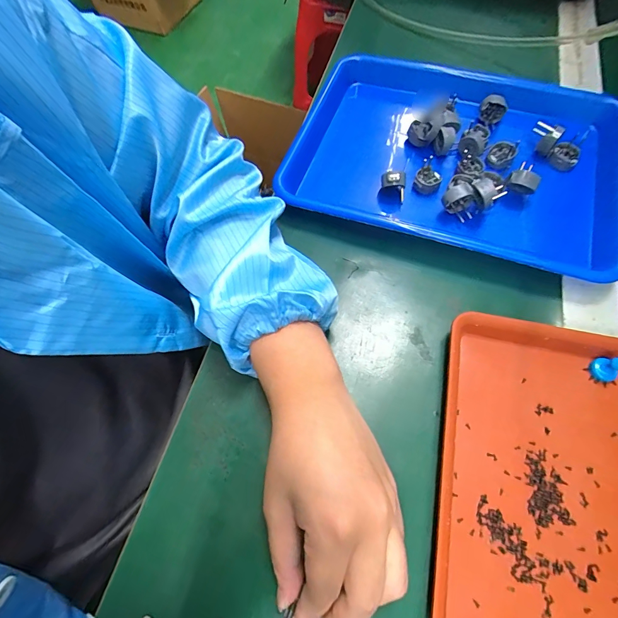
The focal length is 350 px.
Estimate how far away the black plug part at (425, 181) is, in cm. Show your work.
Opposite edges: (436, 171), (416, 192)
Real size ≈ 3.0 cm
Apparent size = √((436 - 416)² + (192 - 171)²) = 29 px
Distance = focal length · real size / apparent size = 350 · 3.0 / 29 = 36.2 cm
